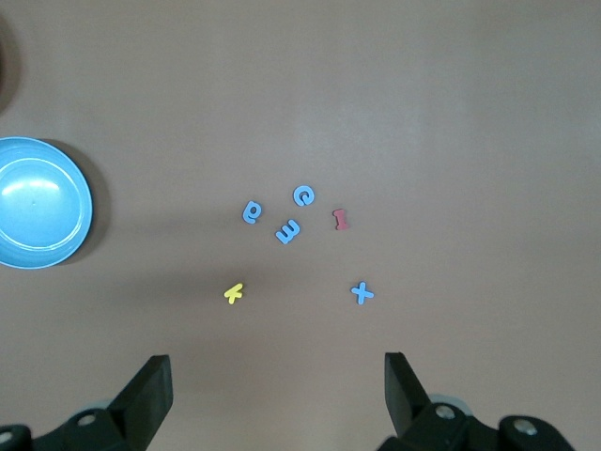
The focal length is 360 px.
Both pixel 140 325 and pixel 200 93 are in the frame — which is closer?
pixel 200 93

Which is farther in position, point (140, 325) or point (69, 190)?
point (140, 325)

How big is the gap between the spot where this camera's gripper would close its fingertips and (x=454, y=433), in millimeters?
86

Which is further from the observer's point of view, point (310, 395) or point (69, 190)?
point (310, 395)

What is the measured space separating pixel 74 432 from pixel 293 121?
51.0cm

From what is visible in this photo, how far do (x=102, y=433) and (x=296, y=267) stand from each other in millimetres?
495

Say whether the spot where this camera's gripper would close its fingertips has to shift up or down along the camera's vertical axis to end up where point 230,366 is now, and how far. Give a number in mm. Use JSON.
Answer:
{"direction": "down", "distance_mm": 177}

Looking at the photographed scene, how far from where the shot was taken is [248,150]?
1.841ft

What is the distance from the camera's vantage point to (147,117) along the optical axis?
54.9cm

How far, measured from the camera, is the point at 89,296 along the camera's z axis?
586 mm

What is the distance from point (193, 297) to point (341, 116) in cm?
37.1

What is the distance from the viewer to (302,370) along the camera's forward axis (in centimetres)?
61.8

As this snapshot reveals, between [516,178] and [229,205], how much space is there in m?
0.46

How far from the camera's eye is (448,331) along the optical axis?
0.62m

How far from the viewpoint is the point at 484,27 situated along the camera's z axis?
1.792ft

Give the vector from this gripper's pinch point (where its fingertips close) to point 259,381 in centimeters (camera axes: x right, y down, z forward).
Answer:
(-6.2, 20.5, 45.4)

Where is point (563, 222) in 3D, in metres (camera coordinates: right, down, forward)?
(0.432, -0.008, 0.595)

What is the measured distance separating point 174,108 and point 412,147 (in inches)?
14.64

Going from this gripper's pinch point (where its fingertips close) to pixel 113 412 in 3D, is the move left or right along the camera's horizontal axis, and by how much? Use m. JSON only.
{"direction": "left", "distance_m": 0.049}

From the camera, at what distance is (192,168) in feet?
1.84

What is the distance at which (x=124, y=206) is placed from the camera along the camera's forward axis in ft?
1.86

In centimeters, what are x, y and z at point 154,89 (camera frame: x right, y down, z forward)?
(-22.3, -20.7, 54.3)

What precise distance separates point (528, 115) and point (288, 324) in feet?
1.67

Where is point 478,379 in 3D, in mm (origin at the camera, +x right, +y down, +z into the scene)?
(308, 267, 631)

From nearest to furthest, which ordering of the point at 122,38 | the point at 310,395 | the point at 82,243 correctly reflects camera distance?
the point at 122,38, the point at 82,243, the point at 310,395

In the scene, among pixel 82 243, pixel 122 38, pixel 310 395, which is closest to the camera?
pixel 122 38

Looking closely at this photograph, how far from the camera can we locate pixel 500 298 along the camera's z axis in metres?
0.61
